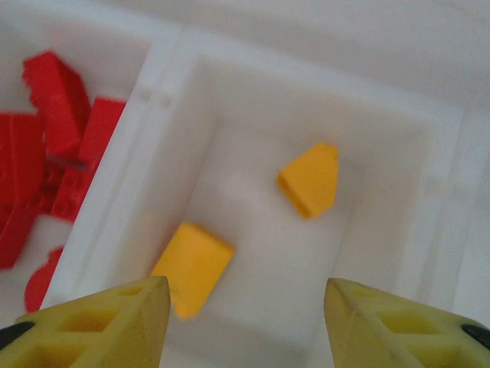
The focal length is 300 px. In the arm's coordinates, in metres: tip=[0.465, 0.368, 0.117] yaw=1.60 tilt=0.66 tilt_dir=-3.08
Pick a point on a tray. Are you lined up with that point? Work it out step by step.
Tray: at (164, 73)
Where the gripper would land, going straight down: (250, 267)
Offset right in the image ≈ -0.036 m
Offset up in the image ≈ 0.084 m
Image right, in the arm's axes = (cos(yaw), sin(yaw)) = (cos(1.60), sin(1.60)) = (-0.029, 1.000)
Image up, in the arm's axes = (-sin(yaw), cos(yaw)) = (-1.000, -0.029)
Move = offset right · image right + offset up · image up = -0.036 · (-0.029, 1.000) + 0.084 · (-1.000, -0.029) = (-0.083, -0.038) m
New position = tip + move = (0.465, 0.368) + (-0.083, -0.038) = (0.382, 0.330) m
Length of the move = √((-0.083)² + (-0.038)²) = 0.091 m
Lined up (within 0.02 m)? 0.091 ≥ 0.02, so no
